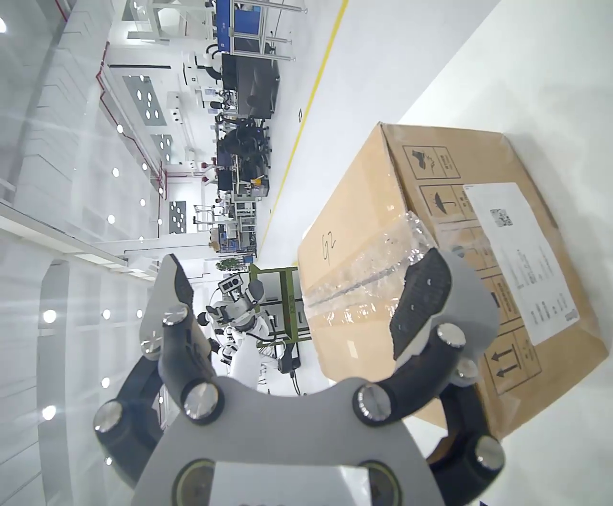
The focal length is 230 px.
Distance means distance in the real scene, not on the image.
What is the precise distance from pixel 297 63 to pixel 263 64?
3.129 ft

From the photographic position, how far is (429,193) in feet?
0.585

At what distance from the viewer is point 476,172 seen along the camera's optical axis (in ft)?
0.640

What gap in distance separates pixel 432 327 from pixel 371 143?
0.184 meters

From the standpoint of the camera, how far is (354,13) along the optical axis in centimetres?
154.5

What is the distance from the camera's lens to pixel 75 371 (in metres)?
3.651

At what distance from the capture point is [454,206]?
0.583ft

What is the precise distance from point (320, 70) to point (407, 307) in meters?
2.738

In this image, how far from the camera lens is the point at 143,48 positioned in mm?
4178

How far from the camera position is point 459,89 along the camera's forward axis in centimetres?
27.0

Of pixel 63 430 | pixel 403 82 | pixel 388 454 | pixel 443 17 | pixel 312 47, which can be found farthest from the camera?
pixel 63 430

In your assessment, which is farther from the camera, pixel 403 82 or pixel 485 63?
pixel 403 82

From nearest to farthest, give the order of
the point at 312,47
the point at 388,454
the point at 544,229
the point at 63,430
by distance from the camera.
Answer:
the point at 388,454
the point at 544,229
the point at 312,47
the point at 63,430

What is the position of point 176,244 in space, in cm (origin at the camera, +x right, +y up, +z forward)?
(-297.8, 4.6, 549.6)

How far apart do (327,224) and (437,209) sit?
5.63 inches

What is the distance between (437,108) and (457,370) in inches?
14.44

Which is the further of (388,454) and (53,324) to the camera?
(53,324)

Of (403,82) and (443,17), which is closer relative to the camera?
(443,17)

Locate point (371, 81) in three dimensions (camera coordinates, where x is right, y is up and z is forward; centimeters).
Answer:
(47.9, 108.9, 144.4)

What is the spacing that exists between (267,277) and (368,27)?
82.00 inches

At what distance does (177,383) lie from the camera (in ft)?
0.204

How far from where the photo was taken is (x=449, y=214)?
0.572 ft

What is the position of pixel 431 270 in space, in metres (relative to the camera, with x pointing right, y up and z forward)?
(0.050, -0.009, 0.084)
